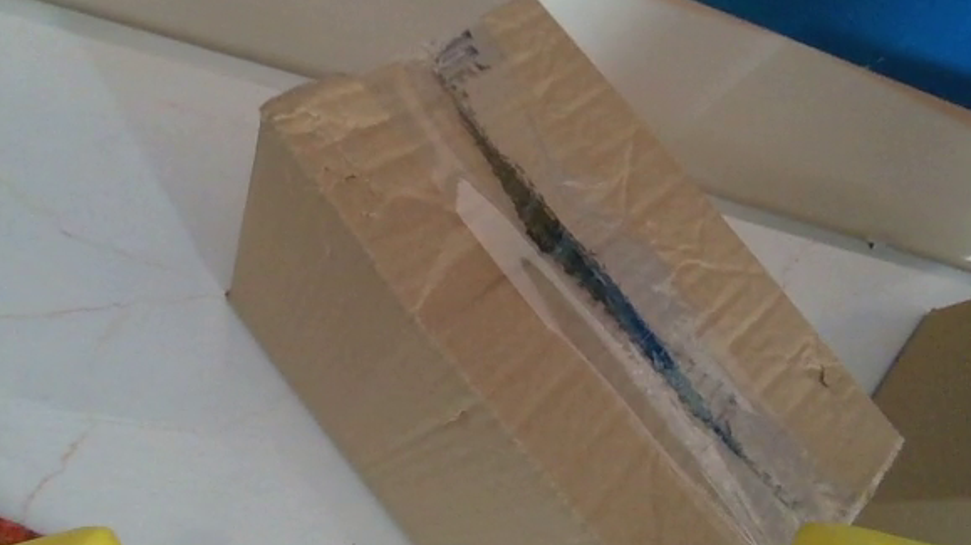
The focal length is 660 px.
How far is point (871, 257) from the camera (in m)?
0.539
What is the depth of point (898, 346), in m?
0.513
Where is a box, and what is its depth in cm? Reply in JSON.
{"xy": [597, 416], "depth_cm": 21.0}
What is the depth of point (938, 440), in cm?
38.9
